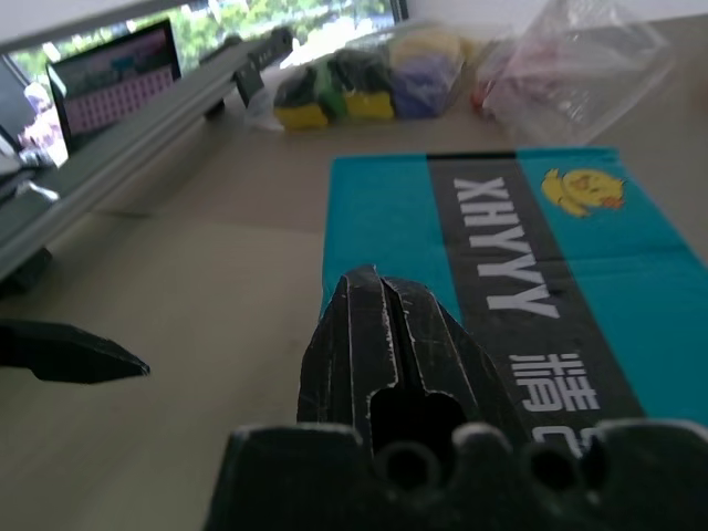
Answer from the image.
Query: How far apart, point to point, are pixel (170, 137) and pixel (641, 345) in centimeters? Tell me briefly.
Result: About 52.4 centimetres apart.
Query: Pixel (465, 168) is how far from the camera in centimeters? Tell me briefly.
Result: About 19.6 centimetres from the camera.
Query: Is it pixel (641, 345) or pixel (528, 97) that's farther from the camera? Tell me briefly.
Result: Pixel (528, 97).
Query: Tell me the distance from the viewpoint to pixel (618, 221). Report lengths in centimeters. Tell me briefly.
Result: Roughly 17.1 centimetres.
